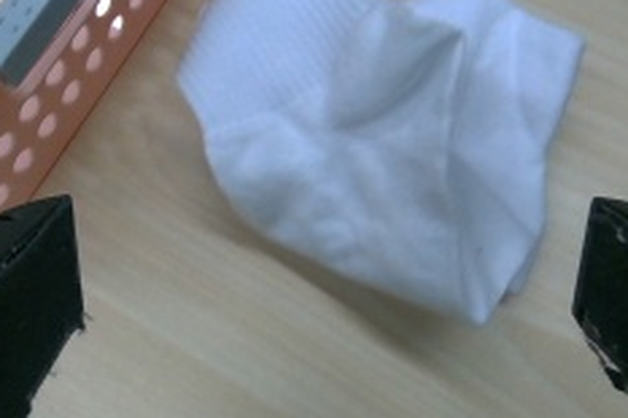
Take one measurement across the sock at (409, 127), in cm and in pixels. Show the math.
True size ~ 13.3 cm
Opposite edges: (201, 25), (547, 195)
Size in the image = sqrt((547 - 201)**2 + (195 - 25)**2) = 386 px
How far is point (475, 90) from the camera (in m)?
0.206
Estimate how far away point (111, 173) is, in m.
0.227
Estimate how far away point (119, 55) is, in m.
0.232
